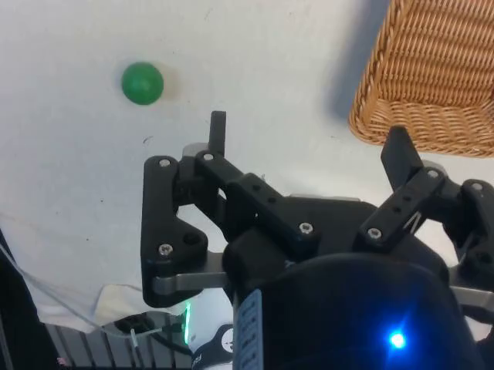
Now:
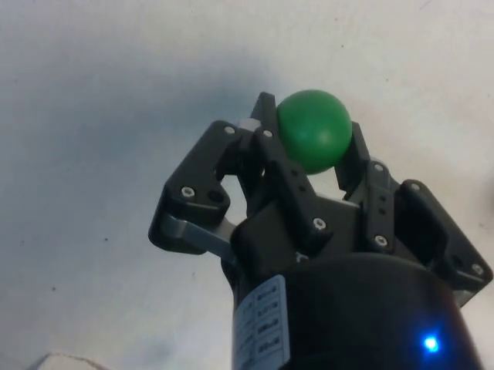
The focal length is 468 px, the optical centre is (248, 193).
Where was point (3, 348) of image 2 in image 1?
[76, 285]
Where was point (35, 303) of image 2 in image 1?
[81, 251]
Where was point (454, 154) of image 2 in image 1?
[281, 96]
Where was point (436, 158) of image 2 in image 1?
[271, 101]
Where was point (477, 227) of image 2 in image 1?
[330, 138]
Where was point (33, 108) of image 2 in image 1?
[28, 133]
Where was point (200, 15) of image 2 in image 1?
[87, 60]
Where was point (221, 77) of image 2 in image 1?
[116, 89]
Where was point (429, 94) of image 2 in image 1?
[241, 64]
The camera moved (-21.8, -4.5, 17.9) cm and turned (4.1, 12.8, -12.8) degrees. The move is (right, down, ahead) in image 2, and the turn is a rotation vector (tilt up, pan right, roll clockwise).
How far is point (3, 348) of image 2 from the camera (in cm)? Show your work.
In image 1: (76, 285)
Lens distortion: small
With the camera's turn undone = (76, 285) rotated by (-4.1, -12.8, 12.8) degrees = (-82, 275)
Shift in x = -82 - 3 = -85 px
Pixels from centre = -82 - 248 = -330 px
Depth = (focal length * move right - pixels from centre * move ahead) / shift = (468 * (-21.8) - (-330) * 17.9) / (-85) = (-10202.4 - (-5907)) / (-85) = -4295.4 / (-85) = 50.5 cm
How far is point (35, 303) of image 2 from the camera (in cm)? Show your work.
In image 1: (81, 251)
Lens distortion: small
With the camera's turn undone = (81, 251) rotated by (-4.1, -12.8, 12.8) degrees = (-65, 238)
Shift in x = -65 - 35 = -100 px
Pixels from centre = -65 - 248 = -313 px
Depth = (focal length * move right - pixels from centre * move ahead) / shift = (468 * (-21.8) - (-313) * 17.9) / (-100) = (-10202.4 - (-5602.7)) / (-100) = -4599.7 / (-100) = 46.0 cm
